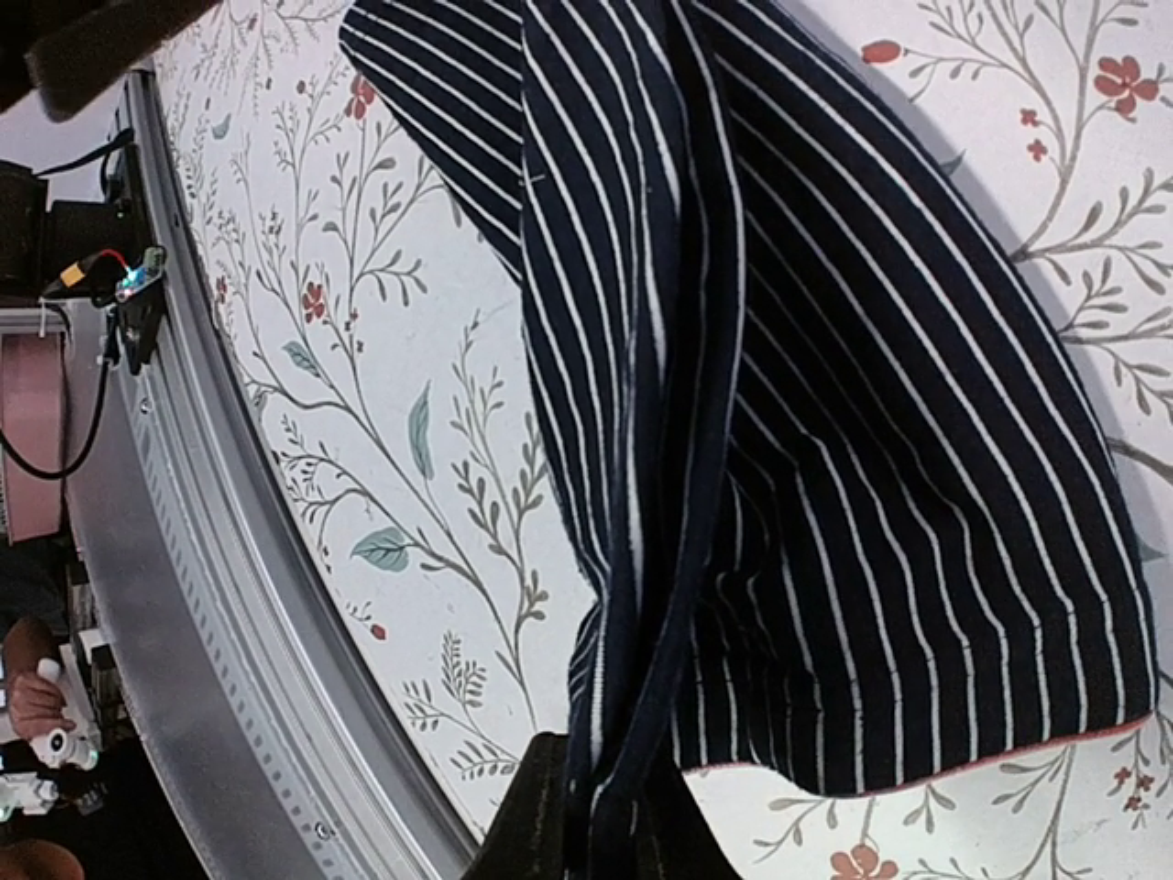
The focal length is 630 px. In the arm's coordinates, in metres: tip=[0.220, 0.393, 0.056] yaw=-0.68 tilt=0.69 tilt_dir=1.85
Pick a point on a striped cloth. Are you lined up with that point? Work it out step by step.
Striped cloth: at (845, 514)
Where the gripper would land if lowered vertically: (706, 663)
Gap right in the image ≈ 0.028 m
Gap up in the image ≈ 0.035 m
Image right, in the arm's axes = (cos(yaw), sin(yaw)) = (cos(-0.68), sin(-0.68)) = (0.778, -0.629)
Image up, in the arm's axes = (-sin(yaw), cos(yaw)) = (0.629, 0.778)
Move = gap right × image right + gap up × image up = 0.028 × (0.778, -0.629) + 0.035 × (0.629, 0.778) = (0.044, 0.010) m
Goal = tip + move = (0.220, 0.393) + (0.044, 0.010) = (0.264, 0.403) m
Length of the move = √(0.044² + 0.010²) = 0.045 m
Lined up (within 0.02 m)? 0.045 ≥ 0.02, so no
